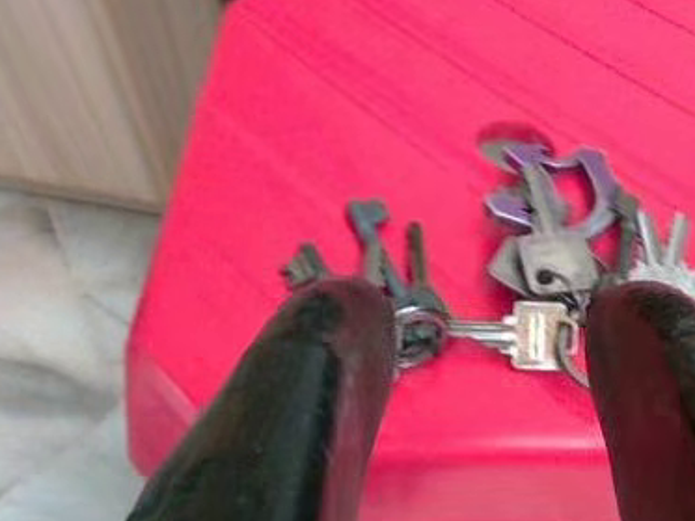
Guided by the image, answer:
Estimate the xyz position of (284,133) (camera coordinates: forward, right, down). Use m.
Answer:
(0.300, -0.023, -0.048)

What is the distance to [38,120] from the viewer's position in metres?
0.740

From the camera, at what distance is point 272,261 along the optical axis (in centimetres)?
25.8

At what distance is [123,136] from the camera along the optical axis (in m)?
0.719

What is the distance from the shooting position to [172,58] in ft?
2.303

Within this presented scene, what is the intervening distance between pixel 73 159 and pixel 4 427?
263 mm

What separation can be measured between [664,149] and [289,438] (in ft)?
0.825

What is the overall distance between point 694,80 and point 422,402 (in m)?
0.193

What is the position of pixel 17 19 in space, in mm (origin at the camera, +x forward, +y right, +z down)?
(648, -257, -188)

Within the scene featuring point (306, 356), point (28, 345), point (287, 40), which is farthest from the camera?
point (28, 345)

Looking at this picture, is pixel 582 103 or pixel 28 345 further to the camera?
pixel 28 345

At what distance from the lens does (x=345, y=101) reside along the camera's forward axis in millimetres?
310

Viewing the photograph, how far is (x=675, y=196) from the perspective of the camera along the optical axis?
257 mm

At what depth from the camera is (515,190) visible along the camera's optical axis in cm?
25.4

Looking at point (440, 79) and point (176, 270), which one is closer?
point (176, 270)

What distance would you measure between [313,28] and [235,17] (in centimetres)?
3.8

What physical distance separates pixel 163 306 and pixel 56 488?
0.522 m

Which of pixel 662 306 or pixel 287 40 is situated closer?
pixel 662 306

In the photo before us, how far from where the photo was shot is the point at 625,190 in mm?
259

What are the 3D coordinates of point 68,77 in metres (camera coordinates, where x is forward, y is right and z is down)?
(0.680, -0.231, -0.152)

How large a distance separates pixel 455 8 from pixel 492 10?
1.7 centimetres

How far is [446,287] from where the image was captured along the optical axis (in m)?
0.241

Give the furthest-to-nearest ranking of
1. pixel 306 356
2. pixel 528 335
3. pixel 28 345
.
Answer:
pixel 28 345 > pixel 528 335 > pixel 306 356
